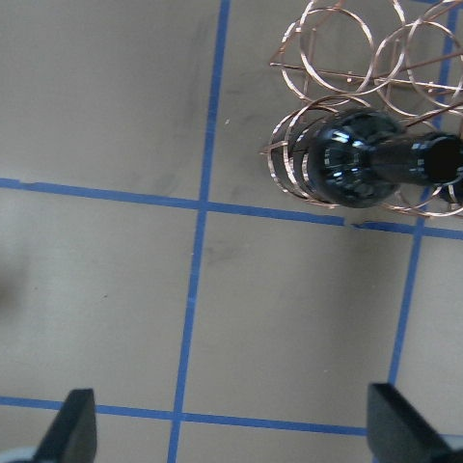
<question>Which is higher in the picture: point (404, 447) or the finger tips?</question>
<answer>the finger tips</answer>
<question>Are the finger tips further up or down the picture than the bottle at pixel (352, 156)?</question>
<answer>down</answer>
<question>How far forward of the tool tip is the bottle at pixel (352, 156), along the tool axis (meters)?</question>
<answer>0.144 m</answer>
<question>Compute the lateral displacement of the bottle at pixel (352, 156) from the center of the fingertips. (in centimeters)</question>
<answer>right: 9.2 cm</answer>
